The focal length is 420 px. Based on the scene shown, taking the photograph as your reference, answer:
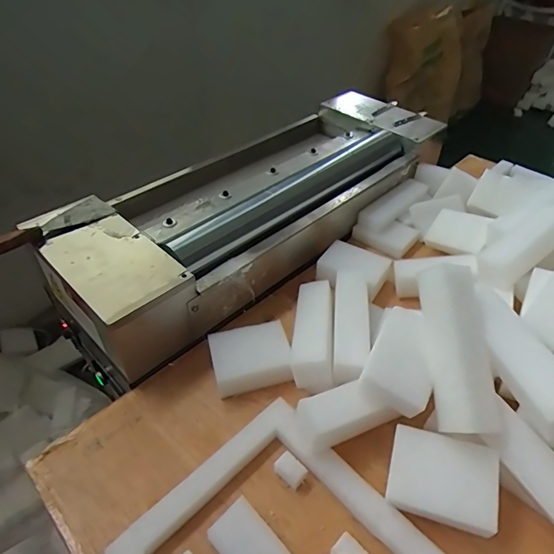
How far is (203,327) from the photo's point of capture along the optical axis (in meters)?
0.654

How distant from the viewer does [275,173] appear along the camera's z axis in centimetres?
82.1

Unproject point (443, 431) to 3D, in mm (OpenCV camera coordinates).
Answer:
(192, 177, 479)

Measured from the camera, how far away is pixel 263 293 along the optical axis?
0.733 m

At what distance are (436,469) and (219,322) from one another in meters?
0.374

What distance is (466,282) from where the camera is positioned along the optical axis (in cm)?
50.8

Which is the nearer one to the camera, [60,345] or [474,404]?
[474,404]

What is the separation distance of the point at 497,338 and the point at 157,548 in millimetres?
475

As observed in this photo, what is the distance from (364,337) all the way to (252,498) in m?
0.263

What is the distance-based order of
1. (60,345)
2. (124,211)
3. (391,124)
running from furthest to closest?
(60,345) > (391,124) > (124,211)

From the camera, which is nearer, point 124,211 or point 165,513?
point 165,513

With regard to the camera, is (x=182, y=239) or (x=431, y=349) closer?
(x=431, y=349)

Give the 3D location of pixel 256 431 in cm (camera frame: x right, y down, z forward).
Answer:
(-2.6, 19.7, 53.7)

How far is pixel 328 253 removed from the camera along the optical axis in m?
0.753

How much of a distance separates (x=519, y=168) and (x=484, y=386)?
74.9 cm

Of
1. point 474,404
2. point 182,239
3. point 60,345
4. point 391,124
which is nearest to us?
point 474,404

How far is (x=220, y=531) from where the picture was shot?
45.8 centimetres

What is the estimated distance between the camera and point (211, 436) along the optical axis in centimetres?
57.7

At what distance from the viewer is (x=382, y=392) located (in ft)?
1.728

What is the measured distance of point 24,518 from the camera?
90.8cm

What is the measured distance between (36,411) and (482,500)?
41.72 inches

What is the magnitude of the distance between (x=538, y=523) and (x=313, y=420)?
27.6 centimetres

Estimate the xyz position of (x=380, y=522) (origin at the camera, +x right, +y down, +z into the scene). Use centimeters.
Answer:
(11.5, 27.2, 46.6)
